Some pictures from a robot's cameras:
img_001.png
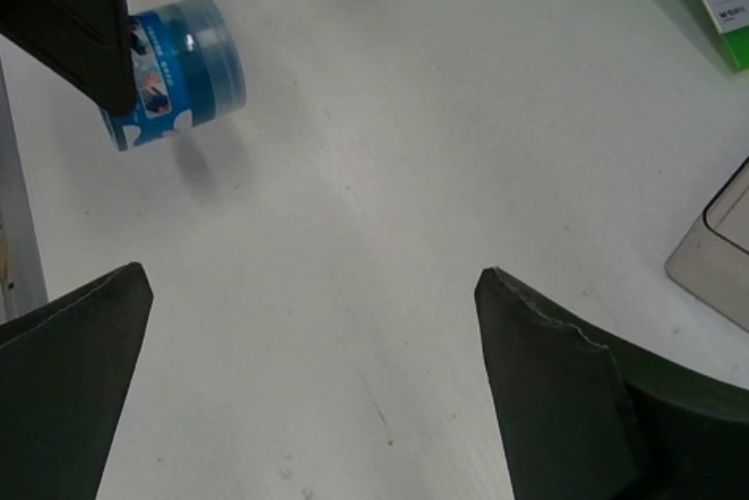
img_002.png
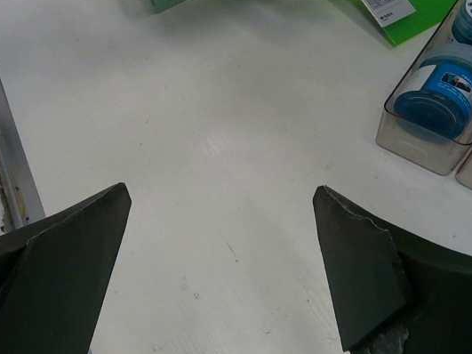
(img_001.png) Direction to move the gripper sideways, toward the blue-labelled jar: left.
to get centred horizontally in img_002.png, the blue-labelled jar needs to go left.
